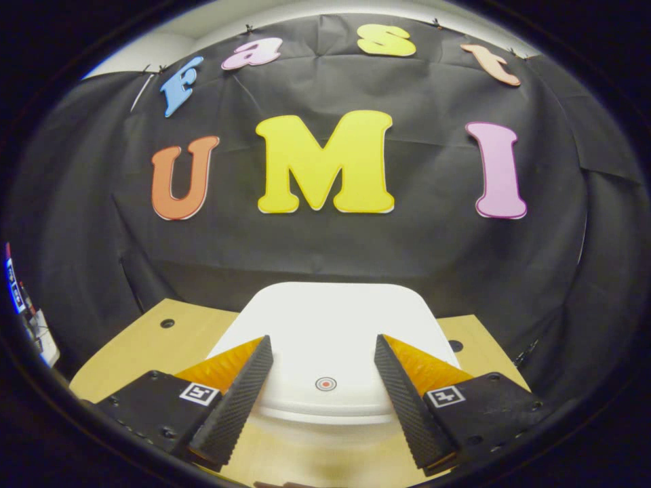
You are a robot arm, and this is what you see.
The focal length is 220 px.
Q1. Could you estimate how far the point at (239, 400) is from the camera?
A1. 71mm

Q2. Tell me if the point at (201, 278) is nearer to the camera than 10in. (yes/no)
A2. no

